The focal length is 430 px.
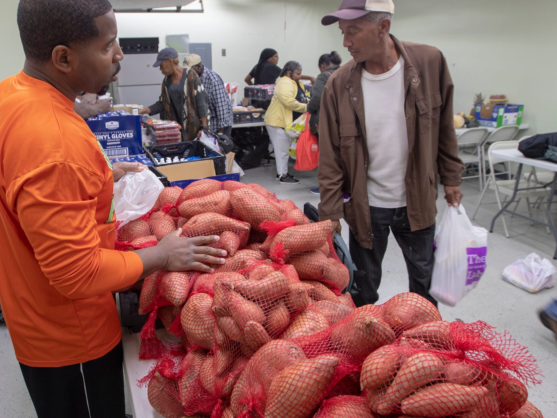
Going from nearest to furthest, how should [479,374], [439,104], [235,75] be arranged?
[479,374], [439,104], [235,75]

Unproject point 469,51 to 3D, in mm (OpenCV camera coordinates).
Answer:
(3174, -2618, 6983)

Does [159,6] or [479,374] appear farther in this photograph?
[159,6]

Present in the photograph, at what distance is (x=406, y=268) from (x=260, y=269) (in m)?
2.64

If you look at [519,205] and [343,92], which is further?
[519,205]

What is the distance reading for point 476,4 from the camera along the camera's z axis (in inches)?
264

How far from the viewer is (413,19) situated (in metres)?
8.26

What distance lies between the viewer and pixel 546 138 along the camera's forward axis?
364cm

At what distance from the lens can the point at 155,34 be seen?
9402 mm

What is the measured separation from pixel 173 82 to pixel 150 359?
13.5 ft

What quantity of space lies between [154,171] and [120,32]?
786 centimetres

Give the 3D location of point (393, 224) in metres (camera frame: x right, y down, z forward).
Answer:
(0.57, 0.08, 2.10)

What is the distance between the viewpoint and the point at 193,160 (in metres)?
3.05

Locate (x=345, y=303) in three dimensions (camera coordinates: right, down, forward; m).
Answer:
(0.21, 0.29, 1.32)

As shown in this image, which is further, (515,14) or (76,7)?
(515,14)

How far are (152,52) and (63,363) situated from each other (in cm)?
686

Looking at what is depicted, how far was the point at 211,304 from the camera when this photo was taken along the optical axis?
1156 mm

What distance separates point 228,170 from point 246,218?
2.40 m

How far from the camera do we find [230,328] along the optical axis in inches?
41.2

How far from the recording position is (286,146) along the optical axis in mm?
6067

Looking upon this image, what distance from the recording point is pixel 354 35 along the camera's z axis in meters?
1.82

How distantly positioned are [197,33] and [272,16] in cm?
191

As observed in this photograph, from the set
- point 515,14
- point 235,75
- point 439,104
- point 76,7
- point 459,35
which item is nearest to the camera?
point 76,7
